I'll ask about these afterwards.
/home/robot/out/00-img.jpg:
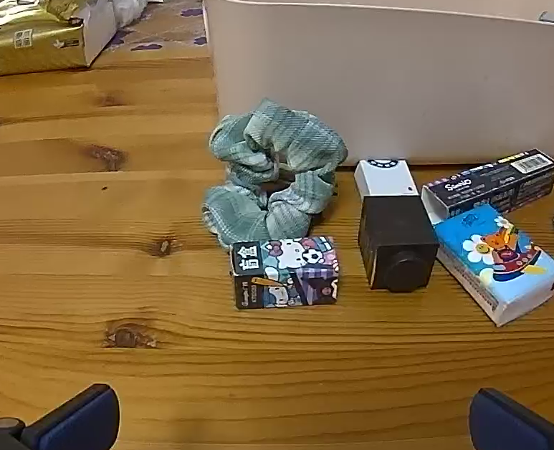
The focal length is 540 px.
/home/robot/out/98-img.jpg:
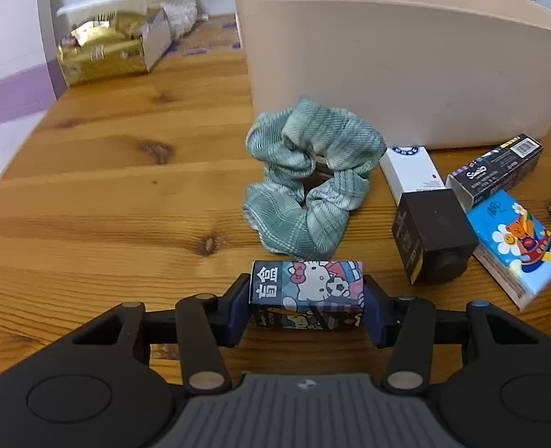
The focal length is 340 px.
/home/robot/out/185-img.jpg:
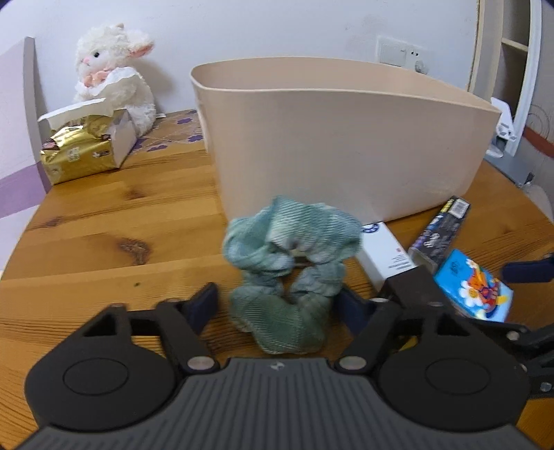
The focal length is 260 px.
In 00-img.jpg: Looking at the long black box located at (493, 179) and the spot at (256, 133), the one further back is the long black box located at (493, 179).
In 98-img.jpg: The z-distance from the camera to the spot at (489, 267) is 6.6 inches.
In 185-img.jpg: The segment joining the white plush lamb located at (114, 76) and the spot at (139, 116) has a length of 3.5 inches.
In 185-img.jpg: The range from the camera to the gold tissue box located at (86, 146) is 10.6 inches.
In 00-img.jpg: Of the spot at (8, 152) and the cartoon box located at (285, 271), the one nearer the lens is the cartoon box located at (285, 271).
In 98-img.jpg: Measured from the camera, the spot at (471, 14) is 5.4 inches away.
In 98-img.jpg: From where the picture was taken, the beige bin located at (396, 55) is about 6.5 inches away.
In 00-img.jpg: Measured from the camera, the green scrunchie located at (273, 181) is 12.1 inches away.
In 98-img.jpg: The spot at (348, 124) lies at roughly 6.1 inches from the camera.
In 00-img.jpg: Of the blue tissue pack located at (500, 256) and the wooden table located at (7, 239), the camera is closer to the blue tissue pack.
